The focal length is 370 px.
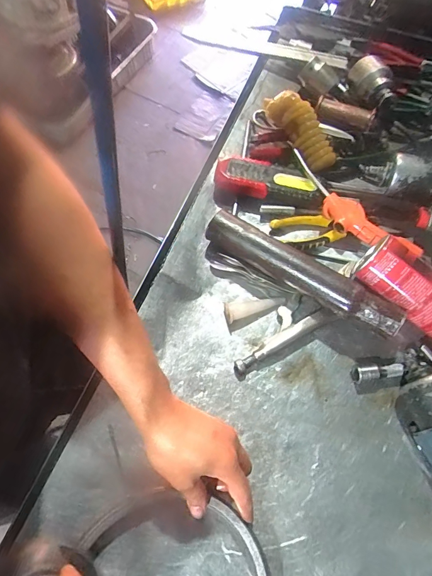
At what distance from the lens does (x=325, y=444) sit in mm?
443

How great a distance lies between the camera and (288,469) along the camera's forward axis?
42.7 cm

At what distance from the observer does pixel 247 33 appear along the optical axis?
0.61 metres

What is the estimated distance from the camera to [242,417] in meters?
0.45

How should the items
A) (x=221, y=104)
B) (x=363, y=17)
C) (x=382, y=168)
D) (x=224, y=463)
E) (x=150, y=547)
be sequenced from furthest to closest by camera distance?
(x=221, y=104), (x=382, y=168), (x=363, y=17), (x=150, y=547), (x=224, y=463)

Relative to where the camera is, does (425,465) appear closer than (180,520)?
No

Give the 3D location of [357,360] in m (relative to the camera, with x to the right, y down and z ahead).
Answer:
(0.186, 0.096, 0.491)

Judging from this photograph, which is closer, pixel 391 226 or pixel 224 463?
pixel 224 463

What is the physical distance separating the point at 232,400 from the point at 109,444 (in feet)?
0.50

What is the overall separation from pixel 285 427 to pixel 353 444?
0.274 ft

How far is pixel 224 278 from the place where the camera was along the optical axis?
528mm

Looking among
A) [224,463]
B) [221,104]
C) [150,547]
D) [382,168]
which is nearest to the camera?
[224,463]

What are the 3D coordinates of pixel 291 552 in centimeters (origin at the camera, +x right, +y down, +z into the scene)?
(7.9, 28.0, 38.6)

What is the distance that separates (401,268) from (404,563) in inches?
12.76

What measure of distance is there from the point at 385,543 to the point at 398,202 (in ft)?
1.46

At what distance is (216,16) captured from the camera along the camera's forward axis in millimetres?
626

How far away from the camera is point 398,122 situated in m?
0.65

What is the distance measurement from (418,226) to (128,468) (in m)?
0.51

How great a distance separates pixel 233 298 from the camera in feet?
1.69

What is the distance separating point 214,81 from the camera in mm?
2145

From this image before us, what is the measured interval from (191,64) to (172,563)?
246.1 centimetres

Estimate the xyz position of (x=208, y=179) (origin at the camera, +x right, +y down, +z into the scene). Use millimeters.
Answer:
(-13, -172, 588)

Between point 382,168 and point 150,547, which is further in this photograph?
point 382,168
